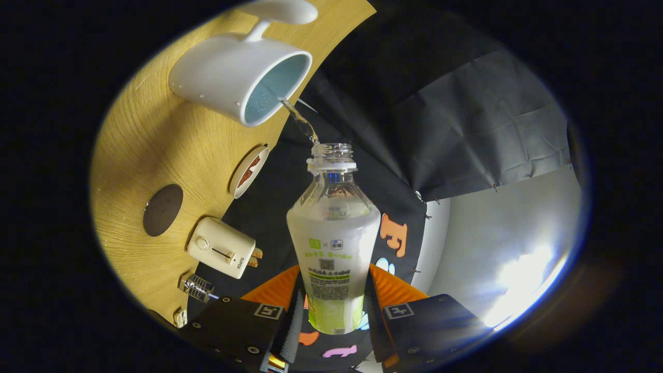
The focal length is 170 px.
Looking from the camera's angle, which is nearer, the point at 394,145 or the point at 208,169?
the point at 208,169

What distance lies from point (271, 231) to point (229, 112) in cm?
63.9

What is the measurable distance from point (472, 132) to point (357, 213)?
114.6cm

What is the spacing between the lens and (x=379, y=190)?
1.133 meters

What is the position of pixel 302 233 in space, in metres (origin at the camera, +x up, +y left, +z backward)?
(-0.024, 0.018, -0.085)

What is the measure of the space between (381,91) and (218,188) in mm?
944

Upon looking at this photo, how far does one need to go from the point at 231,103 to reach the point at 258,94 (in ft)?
0.162

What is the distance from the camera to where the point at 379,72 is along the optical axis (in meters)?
0.652

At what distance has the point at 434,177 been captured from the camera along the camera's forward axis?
1.236 meters

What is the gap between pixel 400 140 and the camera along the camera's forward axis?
1.042 metres

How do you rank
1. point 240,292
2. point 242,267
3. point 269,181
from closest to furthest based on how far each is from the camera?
point 242,267, point 240,292, point 269,181

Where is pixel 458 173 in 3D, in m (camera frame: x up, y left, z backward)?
(0.176, -0.966, -1.079)

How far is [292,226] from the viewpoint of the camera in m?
0.088

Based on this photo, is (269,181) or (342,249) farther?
(269,181)

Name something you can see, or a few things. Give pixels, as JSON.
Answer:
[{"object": "white mug", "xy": [228, 77]}, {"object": "thin stream", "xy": [300, 120]}, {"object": "uncapped clear plastic bottle", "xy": [334, 243]}, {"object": "wooden table", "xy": [150, 145]}]

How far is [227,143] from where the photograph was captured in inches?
7.86

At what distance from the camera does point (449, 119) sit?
742 millimetres

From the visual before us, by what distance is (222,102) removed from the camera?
0.176ft
